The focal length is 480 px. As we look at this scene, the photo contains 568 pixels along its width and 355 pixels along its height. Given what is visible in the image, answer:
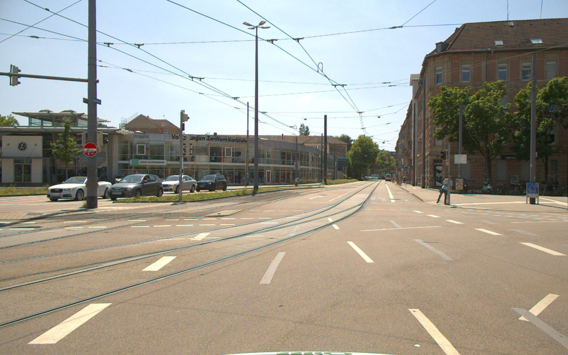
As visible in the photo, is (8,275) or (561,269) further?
(561,269)

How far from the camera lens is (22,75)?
21432 mm

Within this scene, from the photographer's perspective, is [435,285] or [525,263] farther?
[525,263]

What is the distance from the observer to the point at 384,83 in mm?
22409

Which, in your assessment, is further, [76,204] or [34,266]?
[76,204]

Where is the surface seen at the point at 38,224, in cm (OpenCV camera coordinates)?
(-761, 144, 1454)

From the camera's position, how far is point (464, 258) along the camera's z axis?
343 inches

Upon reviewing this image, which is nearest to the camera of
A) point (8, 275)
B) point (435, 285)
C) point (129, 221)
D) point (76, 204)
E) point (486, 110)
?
point (435, 285)

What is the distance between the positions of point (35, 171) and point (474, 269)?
6841cm

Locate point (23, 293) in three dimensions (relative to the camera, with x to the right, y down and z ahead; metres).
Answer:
(-3.38, 1.44, 6.09)

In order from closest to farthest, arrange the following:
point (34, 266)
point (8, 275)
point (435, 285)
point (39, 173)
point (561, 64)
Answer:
point (435, 285) → point (8, 275) → point (34, 266) → point (561, 64) → point (39, 173)

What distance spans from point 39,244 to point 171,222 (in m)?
5.45

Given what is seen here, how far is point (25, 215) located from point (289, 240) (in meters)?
10.4

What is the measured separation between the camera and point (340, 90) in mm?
25610

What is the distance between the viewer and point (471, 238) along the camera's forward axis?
11.6 meters

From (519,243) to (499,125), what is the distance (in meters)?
42.8

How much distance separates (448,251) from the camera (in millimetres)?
9563

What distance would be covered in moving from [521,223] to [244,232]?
9.09 meters

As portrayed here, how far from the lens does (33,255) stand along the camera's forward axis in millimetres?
9111

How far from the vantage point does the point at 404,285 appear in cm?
660

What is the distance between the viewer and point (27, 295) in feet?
19.7

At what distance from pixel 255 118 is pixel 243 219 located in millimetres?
26438

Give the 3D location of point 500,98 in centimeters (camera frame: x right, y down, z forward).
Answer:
(2125, -731, 4795)
